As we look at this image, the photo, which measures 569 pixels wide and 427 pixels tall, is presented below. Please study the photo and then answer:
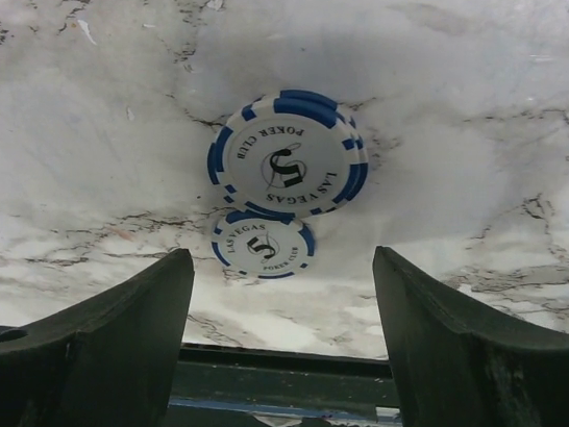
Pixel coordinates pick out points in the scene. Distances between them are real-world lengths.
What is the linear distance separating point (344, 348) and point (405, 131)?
14.0 cm

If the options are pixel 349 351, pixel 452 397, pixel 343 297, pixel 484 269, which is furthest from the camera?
pixel 349 351

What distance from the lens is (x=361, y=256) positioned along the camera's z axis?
0.537 ft

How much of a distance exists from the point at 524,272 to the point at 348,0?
0.129 m

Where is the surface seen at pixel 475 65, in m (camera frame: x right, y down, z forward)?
(0.050, -0.039, 0.103)

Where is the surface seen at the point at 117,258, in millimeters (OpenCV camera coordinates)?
(-72, 20, 180)

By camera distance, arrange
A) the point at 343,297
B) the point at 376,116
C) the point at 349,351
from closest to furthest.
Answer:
the point at 376,116
the point at 343,297
the point at 349,351

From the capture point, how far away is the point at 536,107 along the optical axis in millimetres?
109

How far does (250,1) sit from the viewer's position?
98mm

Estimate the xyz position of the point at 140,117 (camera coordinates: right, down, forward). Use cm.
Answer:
(-4.4, -2.9, 12.5)

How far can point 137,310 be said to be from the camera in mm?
98

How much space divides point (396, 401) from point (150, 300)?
8.76 inches

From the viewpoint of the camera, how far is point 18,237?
0.576 feet

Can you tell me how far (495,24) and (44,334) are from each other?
0.118 m

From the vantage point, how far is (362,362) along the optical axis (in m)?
0.237

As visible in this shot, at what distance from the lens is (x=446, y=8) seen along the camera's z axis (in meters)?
0.094

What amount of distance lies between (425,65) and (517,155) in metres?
0.044

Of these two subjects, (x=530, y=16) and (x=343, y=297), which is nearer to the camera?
(x=530, y=16)

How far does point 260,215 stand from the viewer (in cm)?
14.8

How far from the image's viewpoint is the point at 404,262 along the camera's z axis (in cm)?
12.2

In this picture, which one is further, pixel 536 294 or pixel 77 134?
pixel 536 294

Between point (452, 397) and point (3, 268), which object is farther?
point (3, 268)
